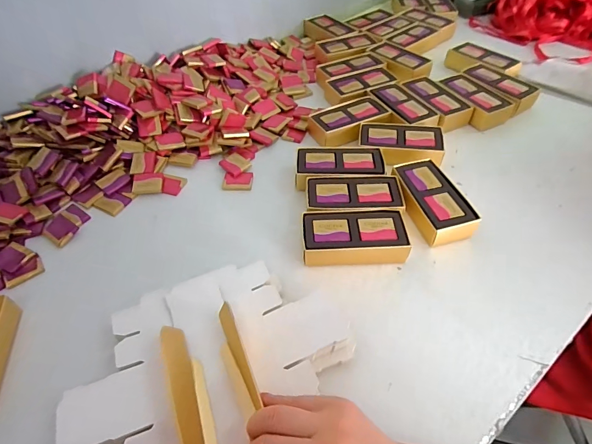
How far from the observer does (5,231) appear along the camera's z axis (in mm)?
421

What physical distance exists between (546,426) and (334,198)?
84.0 cm

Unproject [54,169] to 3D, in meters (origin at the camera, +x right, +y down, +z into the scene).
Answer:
(-0.334, -0.073, 0.493)

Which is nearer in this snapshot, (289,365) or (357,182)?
(289,365)

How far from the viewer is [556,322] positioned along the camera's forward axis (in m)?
0.364

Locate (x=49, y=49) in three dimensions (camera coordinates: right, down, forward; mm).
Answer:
(-408, -285, 592)

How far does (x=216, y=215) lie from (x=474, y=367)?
32.9 cm

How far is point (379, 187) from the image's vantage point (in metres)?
0.449

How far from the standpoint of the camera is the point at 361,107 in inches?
22.42

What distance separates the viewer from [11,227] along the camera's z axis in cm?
42.4

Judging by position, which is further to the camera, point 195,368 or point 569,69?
point 569,69

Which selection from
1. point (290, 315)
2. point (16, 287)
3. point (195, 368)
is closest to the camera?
point (195, 368)

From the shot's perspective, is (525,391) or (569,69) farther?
(569,69)

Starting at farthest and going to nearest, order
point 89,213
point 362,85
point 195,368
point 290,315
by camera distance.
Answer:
point 362,85 → point 89,213 → point 290,315 → point 195,368

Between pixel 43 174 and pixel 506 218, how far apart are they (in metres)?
0.607

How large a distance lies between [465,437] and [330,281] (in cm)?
17.6

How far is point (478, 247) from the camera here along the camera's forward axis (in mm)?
425

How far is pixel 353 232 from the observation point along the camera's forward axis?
0.403 meters

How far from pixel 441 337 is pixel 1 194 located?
0.553m

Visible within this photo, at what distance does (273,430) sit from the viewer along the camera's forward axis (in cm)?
24.1

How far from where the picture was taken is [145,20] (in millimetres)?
698

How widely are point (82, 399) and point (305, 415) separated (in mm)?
187

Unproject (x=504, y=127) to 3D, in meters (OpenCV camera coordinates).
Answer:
(0.320, -0.144, 0.570)
